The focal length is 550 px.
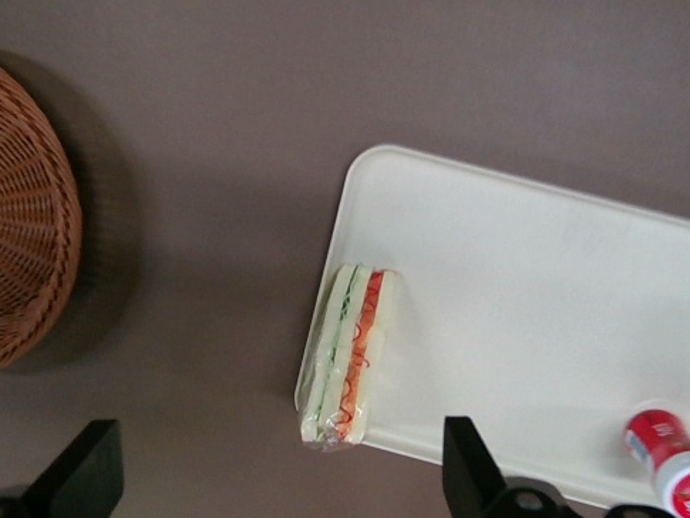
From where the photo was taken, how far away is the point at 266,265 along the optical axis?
0.48 meters

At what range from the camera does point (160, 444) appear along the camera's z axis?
21.47 inches

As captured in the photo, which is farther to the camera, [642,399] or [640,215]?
[642,399]

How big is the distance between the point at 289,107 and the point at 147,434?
343mm

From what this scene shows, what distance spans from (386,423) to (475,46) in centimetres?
33.3

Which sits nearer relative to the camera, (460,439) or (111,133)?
(460,439)

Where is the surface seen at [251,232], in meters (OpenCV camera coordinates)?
(-0.081, -0.023, 0.479)

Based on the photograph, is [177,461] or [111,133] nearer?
[111,133]

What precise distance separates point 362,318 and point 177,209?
18.6 cm

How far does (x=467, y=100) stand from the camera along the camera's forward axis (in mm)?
429

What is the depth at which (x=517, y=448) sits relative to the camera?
49.9 cm

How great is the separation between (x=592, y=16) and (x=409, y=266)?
239 mm

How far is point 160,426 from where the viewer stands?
54.0 cm

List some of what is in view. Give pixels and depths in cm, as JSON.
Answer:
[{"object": "sandwich", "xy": [350, 353], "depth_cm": 43.4}, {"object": "tray", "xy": [564, 305], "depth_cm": 46.0}]

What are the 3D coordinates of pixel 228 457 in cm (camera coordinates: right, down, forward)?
(-11.2, 19.1, 54.0)

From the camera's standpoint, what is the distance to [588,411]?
0.48 metres

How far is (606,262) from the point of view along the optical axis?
0.45m

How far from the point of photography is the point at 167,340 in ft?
1.69
